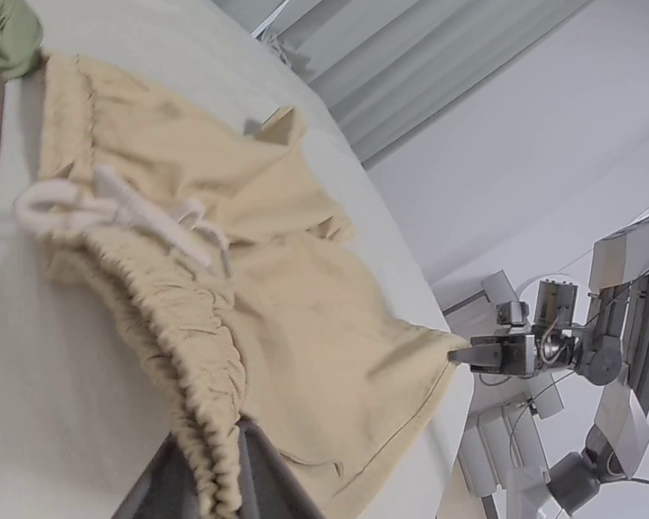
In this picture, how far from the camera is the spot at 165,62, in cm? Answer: 33.9 centimeters
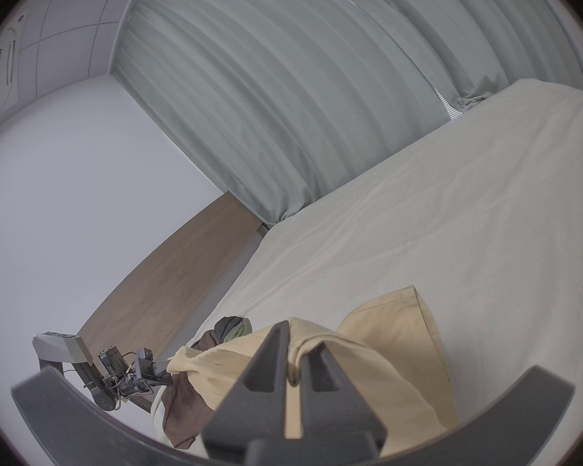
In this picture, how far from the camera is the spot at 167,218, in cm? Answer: 102.2 centimeters
